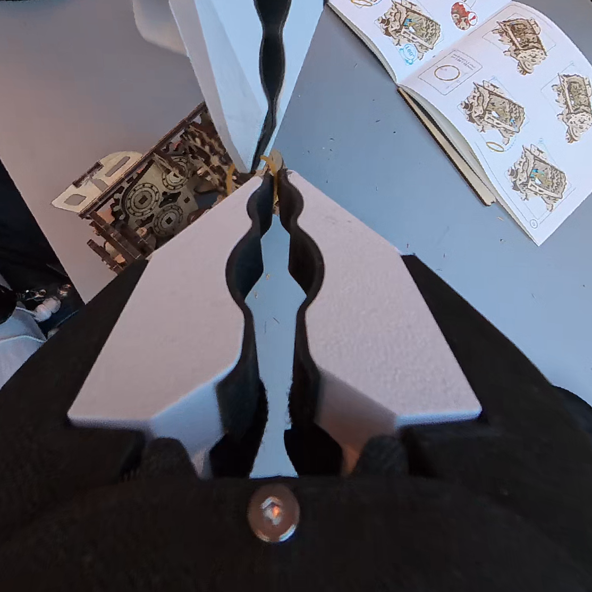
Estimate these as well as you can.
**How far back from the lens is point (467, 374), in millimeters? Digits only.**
75

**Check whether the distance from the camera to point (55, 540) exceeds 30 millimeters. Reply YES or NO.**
YES.

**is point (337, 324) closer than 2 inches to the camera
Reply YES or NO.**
NO.

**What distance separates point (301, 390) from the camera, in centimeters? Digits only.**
8.4

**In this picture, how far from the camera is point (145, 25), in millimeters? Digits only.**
142

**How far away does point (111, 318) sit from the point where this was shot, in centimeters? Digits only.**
8.2

